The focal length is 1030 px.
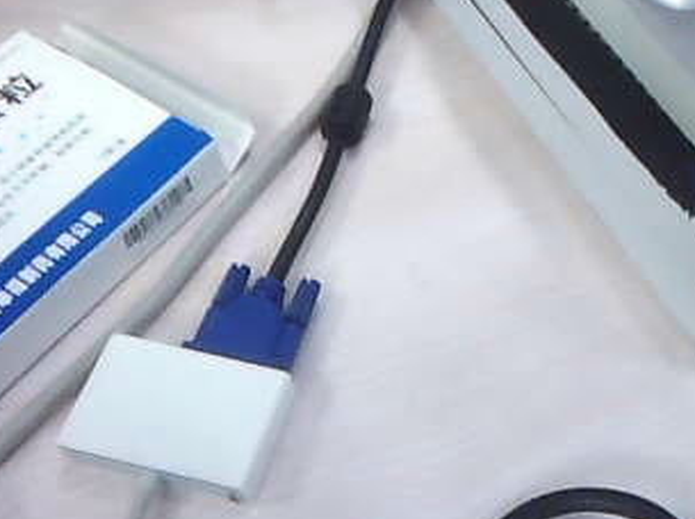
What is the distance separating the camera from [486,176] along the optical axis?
384mm

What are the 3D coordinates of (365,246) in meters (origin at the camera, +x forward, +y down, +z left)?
(0.371, -0.004, -0.007)

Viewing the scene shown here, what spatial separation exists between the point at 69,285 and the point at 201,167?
61mm

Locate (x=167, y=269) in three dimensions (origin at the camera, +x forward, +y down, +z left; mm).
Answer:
(369, 3, 62)

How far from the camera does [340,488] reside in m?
0.322

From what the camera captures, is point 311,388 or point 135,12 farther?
point 135,12

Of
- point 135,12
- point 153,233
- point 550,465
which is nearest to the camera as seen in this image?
point 550,465

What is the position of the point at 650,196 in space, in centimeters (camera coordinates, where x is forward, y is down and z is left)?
(32.2, -2.0, -9.7)

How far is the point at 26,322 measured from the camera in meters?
0.343

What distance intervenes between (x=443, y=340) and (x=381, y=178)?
2.89 inches

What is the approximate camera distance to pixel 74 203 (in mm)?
363

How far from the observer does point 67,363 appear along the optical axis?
35.5cm

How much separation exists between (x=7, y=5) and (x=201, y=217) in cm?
14.9

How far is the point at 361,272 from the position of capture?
0.365m

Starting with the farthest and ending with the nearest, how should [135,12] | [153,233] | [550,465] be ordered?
[135,12] > [153,233] > [550,465]

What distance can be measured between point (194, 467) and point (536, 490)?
4.03 inches

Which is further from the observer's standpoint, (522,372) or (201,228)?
(201,228)

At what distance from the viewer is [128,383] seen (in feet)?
1.088

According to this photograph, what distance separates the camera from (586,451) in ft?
1.047

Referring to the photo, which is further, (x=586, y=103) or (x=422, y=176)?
(x=422, y=176)

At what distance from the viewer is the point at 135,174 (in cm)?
36.9

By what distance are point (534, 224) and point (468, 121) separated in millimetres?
55

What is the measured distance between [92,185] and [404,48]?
0.455 feet
